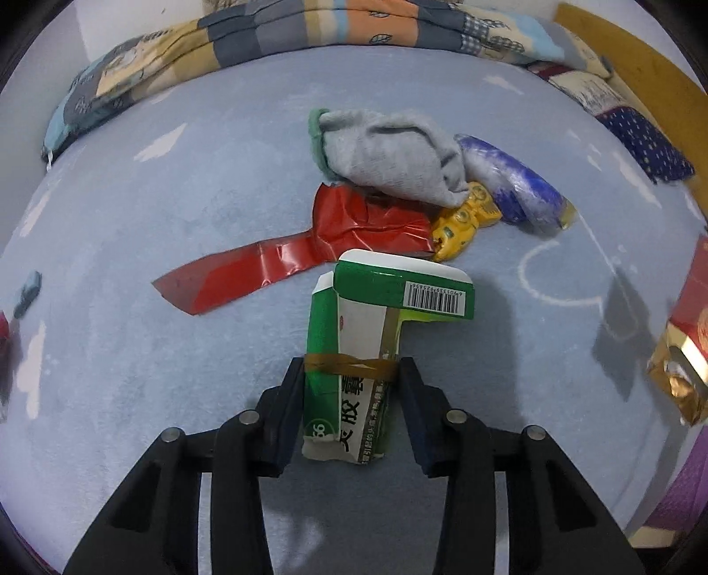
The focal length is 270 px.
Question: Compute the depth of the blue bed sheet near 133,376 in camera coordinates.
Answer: It's 4.4 in away.

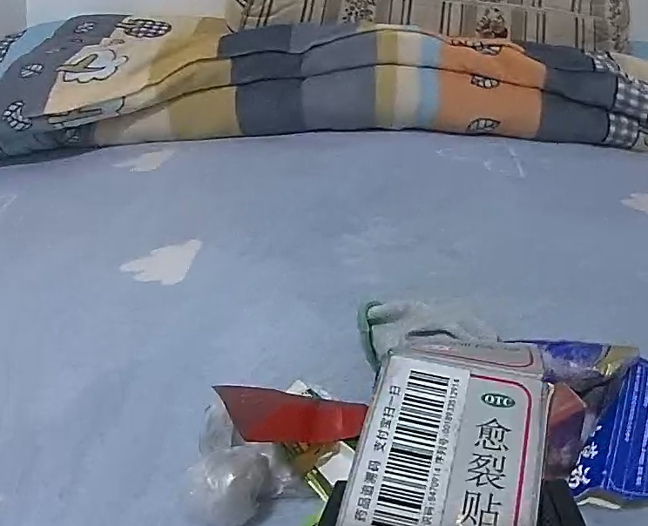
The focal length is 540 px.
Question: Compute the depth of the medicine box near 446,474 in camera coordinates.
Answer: It's 3.4 in away.

